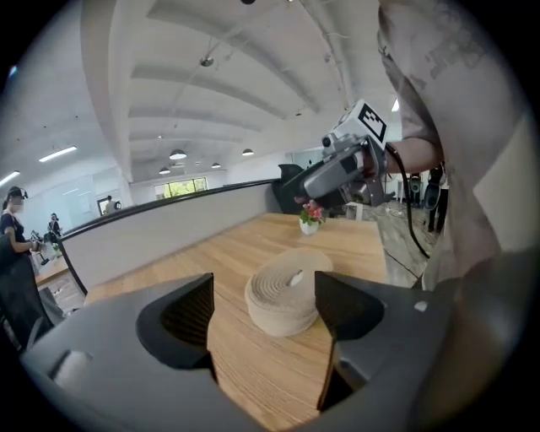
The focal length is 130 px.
Tell me the distance from the camera to the surface at [364, 111]. Answer in cm. Digits only. -> 12.4
Tell me the distance from the camera to the surface at [185, 256]. Answer in cm. Digits only. -> 50.1
Tell me the distance from the camera to the surface at [277, 302]. Answer in cm. Digits only. -> 19.0
Tell me the distance from the camera to the surface at [158, 252]. Answer in cm. Digits only. -> 48.9
Tell me the distance from the camera to the surface at [272, 240]. Answer in cm. Digits only. -> 58.3
